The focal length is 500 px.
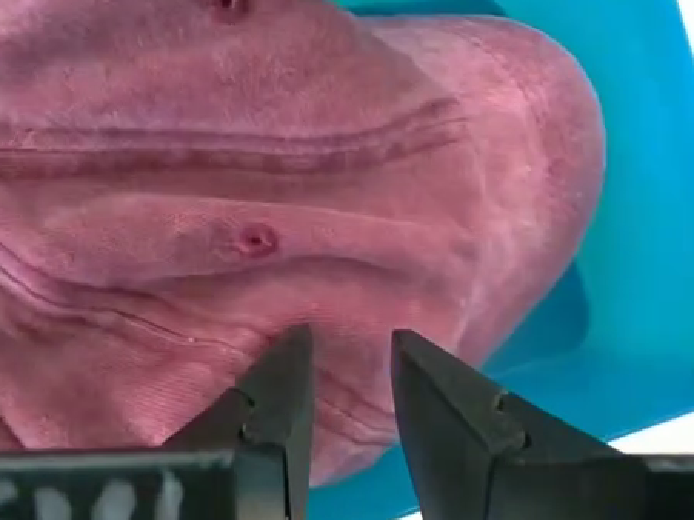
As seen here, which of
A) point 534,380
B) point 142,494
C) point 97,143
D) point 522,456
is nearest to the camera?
point 142,494

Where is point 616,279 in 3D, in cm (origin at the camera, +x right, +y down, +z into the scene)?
(10.9, 0.8, 20.9)

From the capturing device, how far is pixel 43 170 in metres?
0.098

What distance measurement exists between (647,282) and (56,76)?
20.5cm

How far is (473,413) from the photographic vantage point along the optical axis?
0.229ft

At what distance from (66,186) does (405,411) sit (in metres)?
0.082

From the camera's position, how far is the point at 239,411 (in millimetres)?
66

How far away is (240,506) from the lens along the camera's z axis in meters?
0.037

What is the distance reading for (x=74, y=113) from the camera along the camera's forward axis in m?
0.097

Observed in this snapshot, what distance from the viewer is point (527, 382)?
203 millimetres

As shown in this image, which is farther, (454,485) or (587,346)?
(587,346)

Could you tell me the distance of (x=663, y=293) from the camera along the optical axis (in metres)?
0.192

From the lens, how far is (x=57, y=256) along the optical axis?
3.69 inches

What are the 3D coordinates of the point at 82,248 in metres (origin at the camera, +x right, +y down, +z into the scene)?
(-0.053, -0.002, 0.095)

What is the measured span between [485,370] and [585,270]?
6.3 centimetres

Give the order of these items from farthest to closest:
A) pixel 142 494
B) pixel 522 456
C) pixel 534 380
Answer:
pixel 534 380
pixel 522 456
pixel 142 494

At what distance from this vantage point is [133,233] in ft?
0.326

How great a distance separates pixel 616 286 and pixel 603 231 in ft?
0.076

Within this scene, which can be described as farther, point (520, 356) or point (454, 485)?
point (520, 356)

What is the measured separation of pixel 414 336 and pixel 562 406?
10.9cm

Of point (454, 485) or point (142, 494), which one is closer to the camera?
point (142, 494)

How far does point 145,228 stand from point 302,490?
0.059 metres

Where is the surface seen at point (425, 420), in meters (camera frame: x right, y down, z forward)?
(0.013, 0.027, 0.084)
